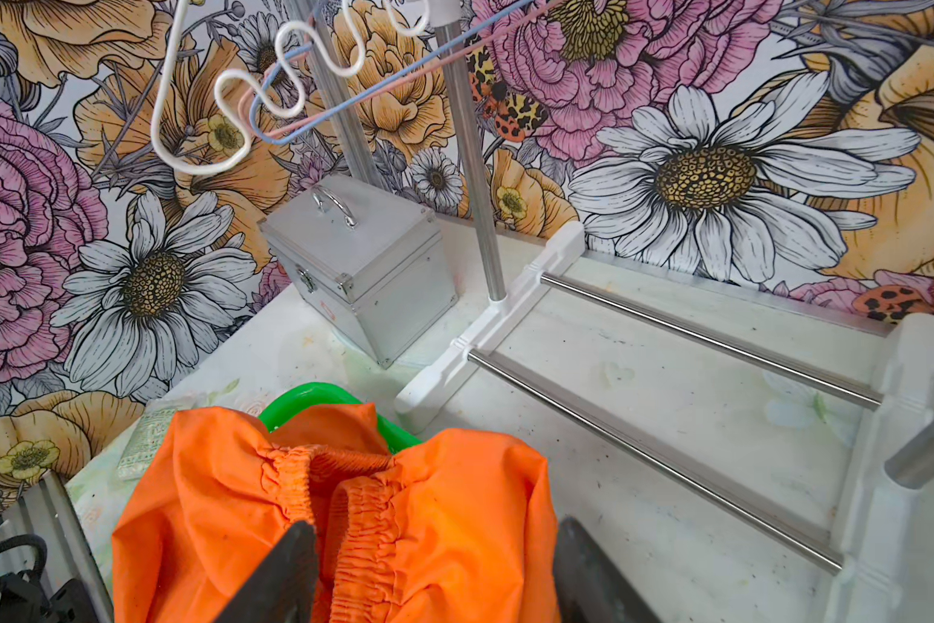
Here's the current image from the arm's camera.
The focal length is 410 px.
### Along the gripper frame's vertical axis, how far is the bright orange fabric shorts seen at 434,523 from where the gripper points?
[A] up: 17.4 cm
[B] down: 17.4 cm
B

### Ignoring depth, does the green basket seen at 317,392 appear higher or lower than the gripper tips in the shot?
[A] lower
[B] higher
B

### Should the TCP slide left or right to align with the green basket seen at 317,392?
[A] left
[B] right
A

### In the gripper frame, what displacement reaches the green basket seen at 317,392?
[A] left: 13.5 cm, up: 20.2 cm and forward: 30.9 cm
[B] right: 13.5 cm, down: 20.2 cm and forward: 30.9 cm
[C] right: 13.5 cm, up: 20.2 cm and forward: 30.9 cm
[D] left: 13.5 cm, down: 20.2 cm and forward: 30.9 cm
D

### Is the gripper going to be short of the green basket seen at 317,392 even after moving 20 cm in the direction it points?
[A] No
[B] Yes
B

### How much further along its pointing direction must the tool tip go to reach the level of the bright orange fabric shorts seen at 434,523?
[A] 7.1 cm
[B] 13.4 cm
B

